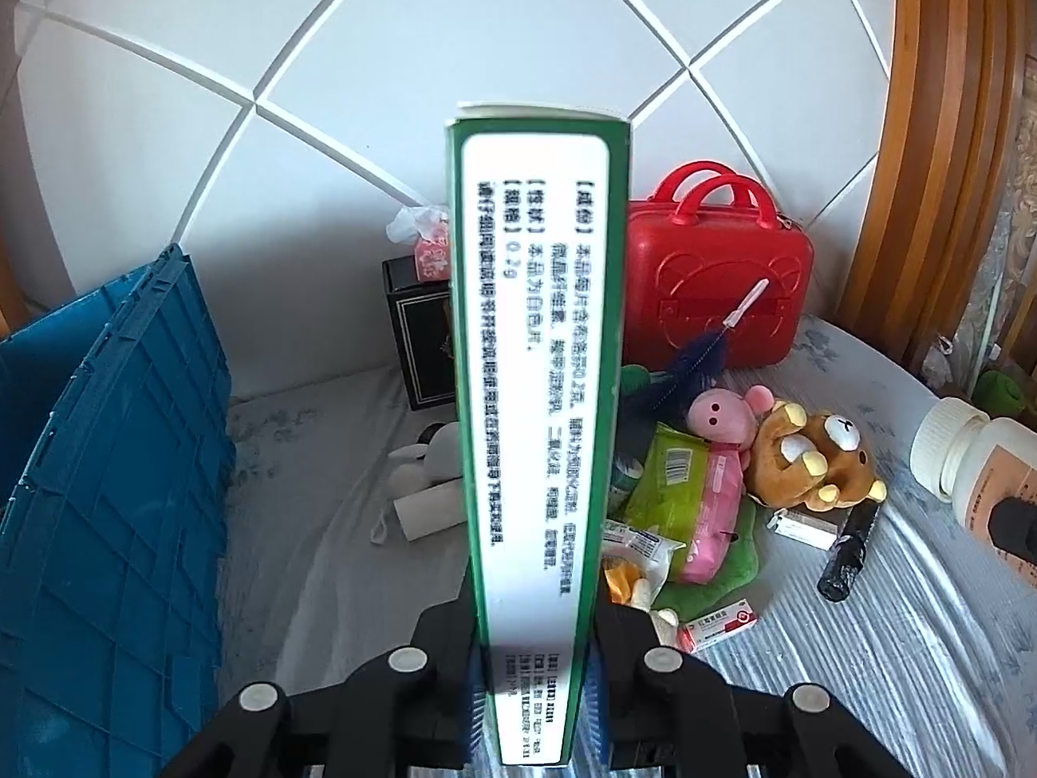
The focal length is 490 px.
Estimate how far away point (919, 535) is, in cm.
47.3
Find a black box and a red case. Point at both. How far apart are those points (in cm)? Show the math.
Black box: at (418, 306), depth ≈ 55.3 cm
Red case: at (692, 256), depth ≈ 55.3 cm
Difference in the image plane ≈ 34.0 cm
Depth difference = 55.3 - 55.3 = 0.0 cm
Distance = sqrt(difference in the image plane^2 + depth difference^2) = sqrt(34.0^2 + 0.0^2) = 34.0 cm
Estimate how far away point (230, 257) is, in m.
0.55
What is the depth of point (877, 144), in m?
0.68
